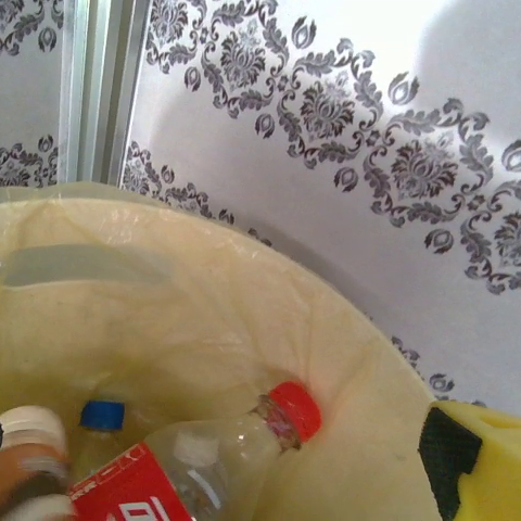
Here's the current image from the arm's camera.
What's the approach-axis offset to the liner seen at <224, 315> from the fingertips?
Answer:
Around 128 mm.
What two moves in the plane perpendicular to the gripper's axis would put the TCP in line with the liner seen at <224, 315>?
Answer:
Right 8 mm; down 56 mm.
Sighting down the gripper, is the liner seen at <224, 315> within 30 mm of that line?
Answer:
No.
